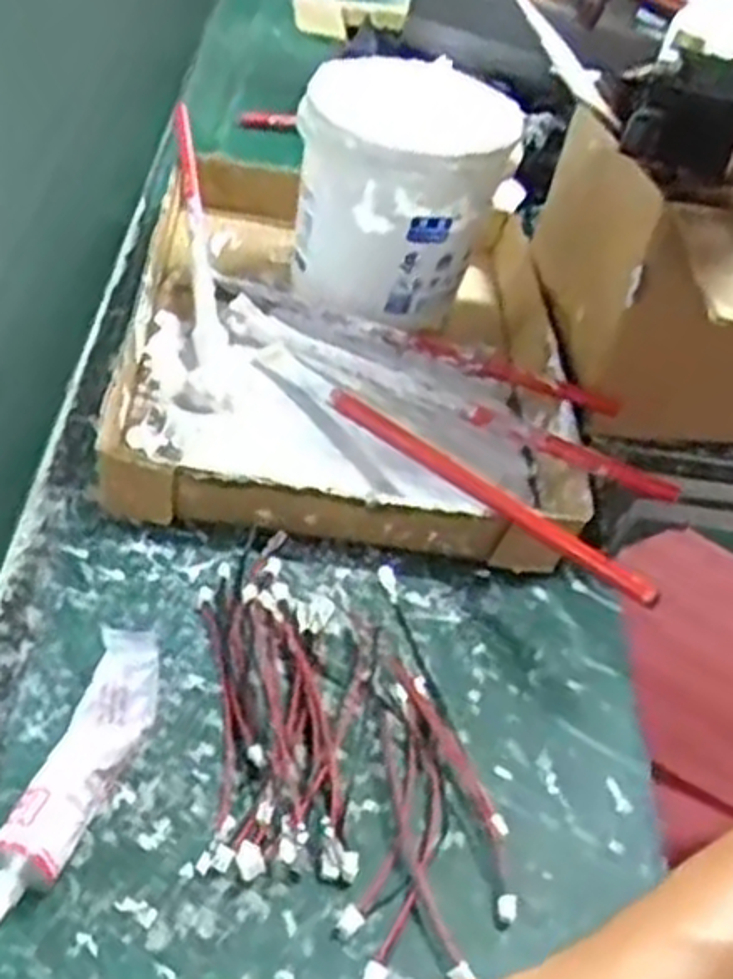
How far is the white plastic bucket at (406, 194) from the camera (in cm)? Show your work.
Opposite edges: (412, 58), (412, 330)
True size ≈ 16.6 cm
Size in pixels = 330 - 58 = 272 px
Focal length ≈ 1090 px
Depth = focal length * true size / size in pixels = 1090 * 16.6 / 272 = 66.5 cm
